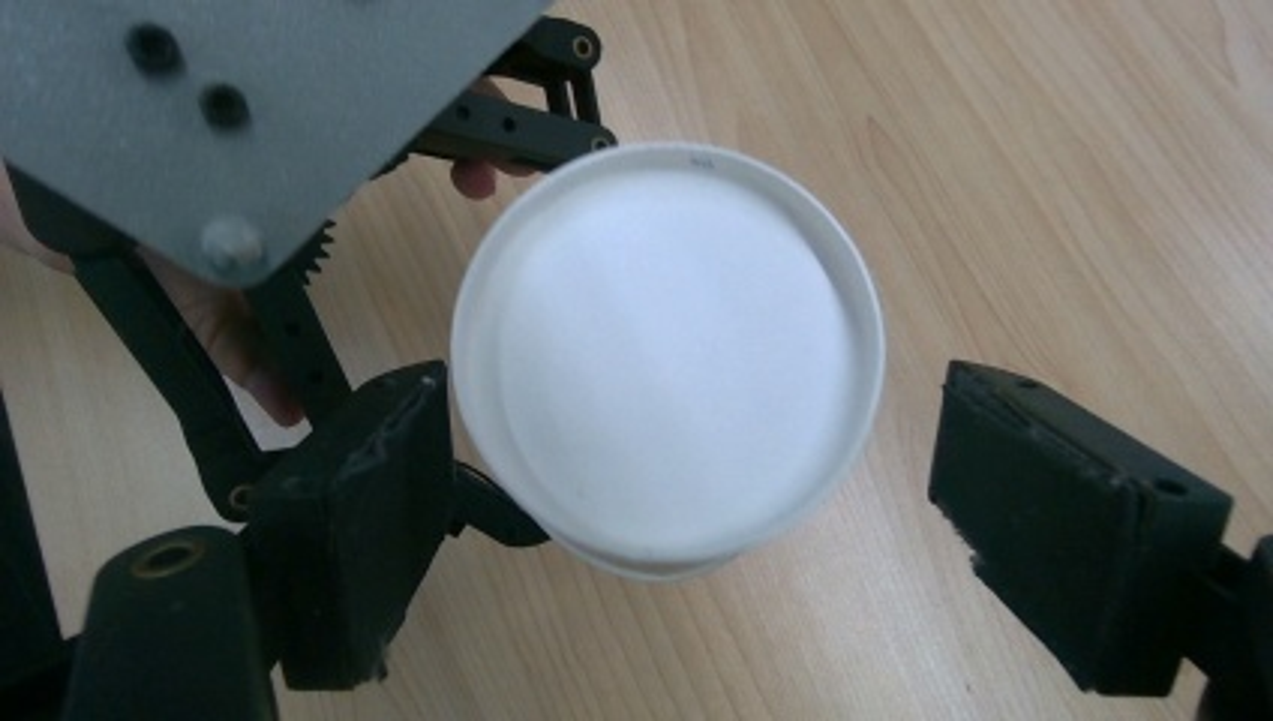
[request] How wide must the gripper open to fit around the white paper cup? (Unit: centimeters) No need to be exact. Format: JSON
[reply] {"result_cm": 6}
